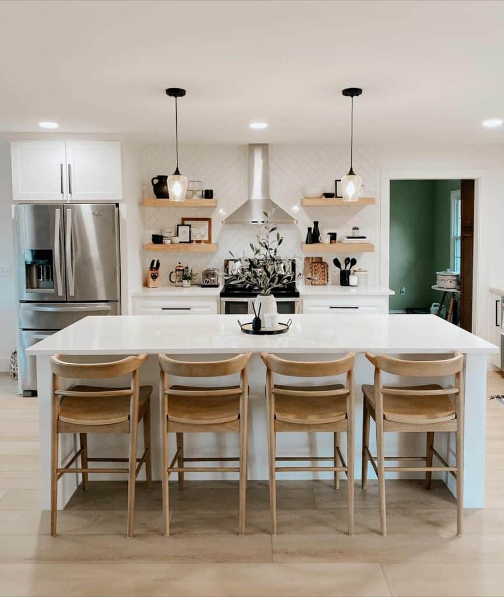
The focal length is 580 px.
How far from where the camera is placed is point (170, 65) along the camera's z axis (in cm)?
315

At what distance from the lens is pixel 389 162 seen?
6078 millimetres

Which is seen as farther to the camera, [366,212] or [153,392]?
[366,212]

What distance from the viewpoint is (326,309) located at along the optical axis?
18.4 feet

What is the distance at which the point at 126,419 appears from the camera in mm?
2883

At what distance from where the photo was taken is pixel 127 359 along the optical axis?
282 cm

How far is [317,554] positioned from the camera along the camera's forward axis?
2.68m

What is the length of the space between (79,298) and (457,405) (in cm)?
361

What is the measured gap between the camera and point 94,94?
381cm

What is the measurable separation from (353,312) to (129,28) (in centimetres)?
363

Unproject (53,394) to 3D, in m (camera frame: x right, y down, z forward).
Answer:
(-0.99, 0.48, 2.90)

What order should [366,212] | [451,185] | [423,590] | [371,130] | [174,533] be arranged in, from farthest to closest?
[451,185] → [366,212] → [371,130] → [174,533] → [423,590]

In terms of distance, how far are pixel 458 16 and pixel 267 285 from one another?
1.69m

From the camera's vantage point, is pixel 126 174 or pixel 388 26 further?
pixel 126 174

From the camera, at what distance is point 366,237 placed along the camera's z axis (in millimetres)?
6156

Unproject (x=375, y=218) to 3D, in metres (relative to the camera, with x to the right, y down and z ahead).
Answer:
(1.31, -0.85, 6.16)

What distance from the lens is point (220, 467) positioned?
11.4 feet

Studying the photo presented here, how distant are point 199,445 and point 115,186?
112 inches

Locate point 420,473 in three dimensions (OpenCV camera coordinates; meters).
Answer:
(1.01, 1.05, 3.48)

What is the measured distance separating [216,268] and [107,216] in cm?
140

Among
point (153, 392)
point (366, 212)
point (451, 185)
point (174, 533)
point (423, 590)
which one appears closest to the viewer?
point (423, 590)

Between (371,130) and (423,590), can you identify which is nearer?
(423,590)

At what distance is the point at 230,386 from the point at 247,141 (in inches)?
125
